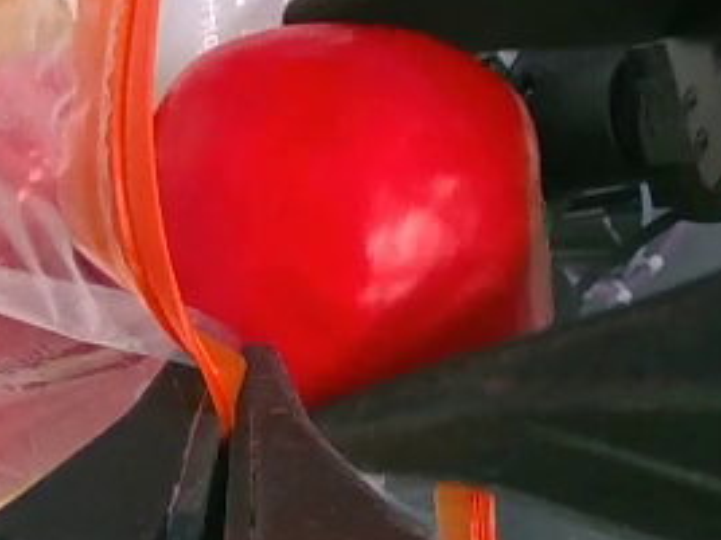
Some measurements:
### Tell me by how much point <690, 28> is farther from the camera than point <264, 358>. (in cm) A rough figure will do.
About 7 centimeters.

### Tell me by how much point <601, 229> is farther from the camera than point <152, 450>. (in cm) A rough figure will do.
About 48 centimeters.

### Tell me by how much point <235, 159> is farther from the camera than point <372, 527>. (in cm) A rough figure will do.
About 8 centimeters.

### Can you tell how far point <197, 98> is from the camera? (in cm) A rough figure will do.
Point <197, 98> sits about 17 centimeters away.

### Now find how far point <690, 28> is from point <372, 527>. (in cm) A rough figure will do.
Best guess: 15 centimeters.

